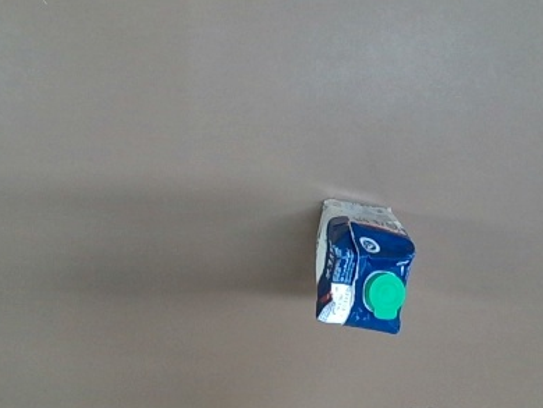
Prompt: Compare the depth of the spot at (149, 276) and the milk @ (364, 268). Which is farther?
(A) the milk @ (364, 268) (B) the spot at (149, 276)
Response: (B)

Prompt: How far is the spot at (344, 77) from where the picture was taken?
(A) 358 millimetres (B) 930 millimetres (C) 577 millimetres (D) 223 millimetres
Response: (C)

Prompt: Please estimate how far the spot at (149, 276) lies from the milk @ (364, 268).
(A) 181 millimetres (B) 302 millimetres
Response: (B)

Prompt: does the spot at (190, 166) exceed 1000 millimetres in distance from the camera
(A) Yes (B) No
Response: (B)

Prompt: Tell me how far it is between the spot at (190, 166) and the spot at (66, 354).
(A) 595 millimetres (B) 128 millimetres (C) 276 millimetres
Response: (C)

